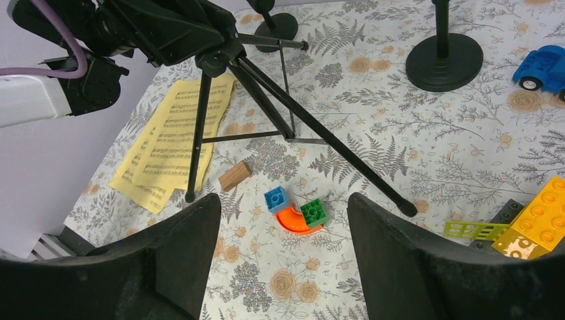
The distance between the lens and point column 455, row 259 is 6.2 centimeters.
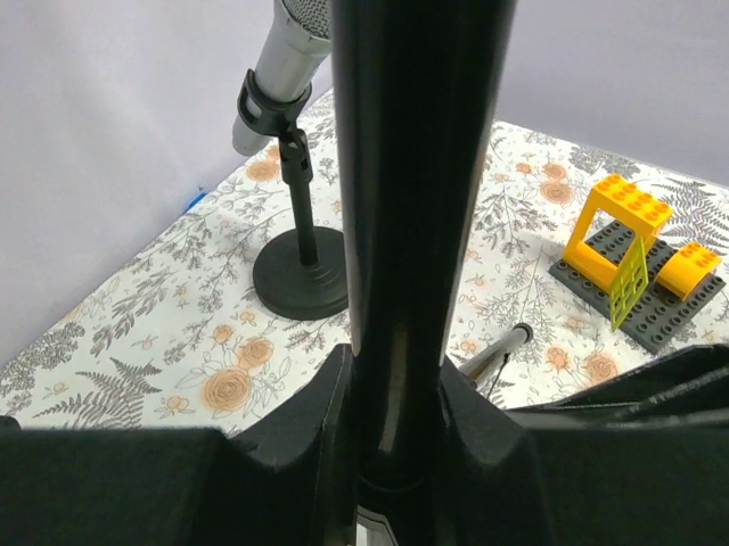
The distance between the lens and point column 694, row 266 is 43.0 centimeters.
